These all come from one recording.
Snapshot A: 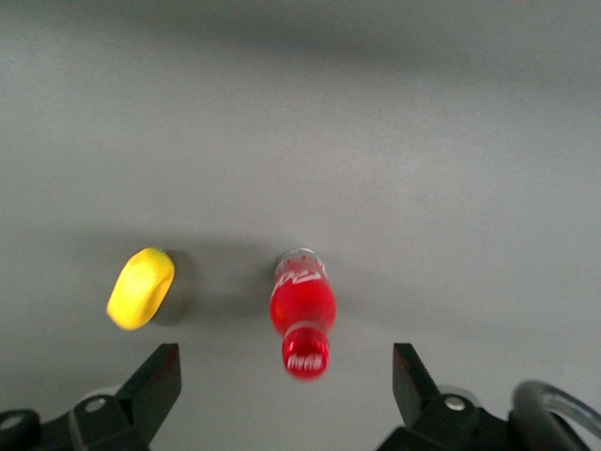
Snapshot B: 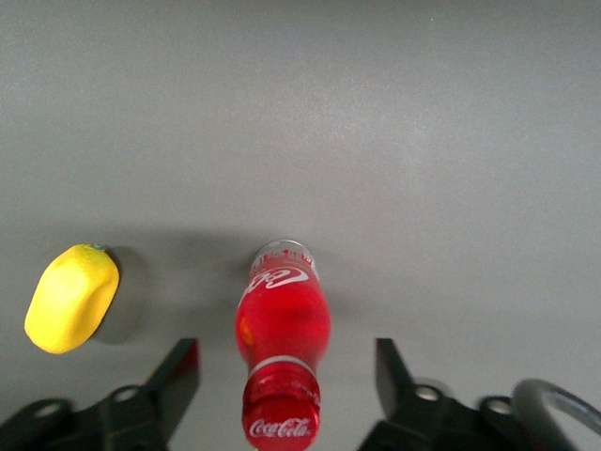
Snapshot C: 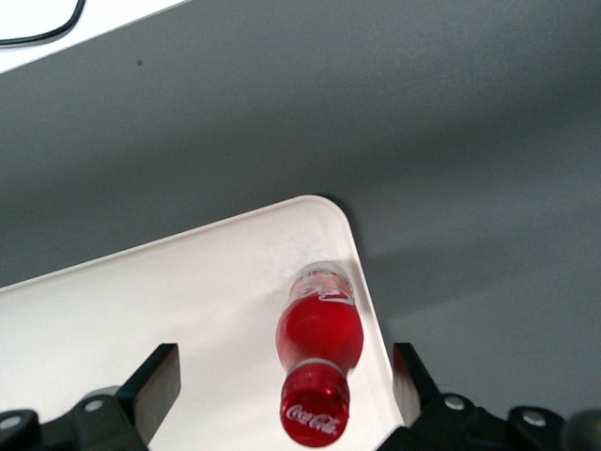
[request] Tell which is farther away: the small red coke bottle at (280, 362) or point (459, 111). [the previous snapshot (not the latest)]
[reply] point (459, 111)
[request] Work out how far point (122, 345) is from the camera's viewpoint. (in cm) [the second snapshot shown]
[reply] 29.3 cm
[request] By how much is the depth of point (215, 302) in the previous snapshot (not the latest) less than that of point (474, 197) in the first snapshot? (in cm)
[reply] 8.0 cm
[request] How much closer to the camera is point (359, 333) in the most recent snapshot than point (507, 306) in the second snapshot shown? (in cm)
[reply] 10.3 cm
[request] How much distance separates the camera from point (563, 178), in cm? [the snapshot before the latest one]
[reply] 29.6 cm
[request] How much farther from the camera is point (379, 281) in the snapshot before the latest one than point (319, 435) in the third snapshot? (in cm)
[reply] 15.7 cm
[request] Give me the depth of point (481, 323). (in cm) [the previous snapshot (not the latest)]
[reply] 31.3 cm
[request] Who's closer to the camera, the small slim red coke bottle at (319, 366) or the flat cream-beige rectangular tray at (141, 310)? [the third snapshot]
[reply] the small slim red coke bottle
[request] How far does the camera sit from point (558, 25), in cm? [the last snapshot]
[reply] 28.9 cm
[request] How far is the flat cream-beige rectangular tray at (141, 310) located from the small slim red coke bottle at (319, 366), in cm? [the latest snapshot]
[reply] 22.5 cm
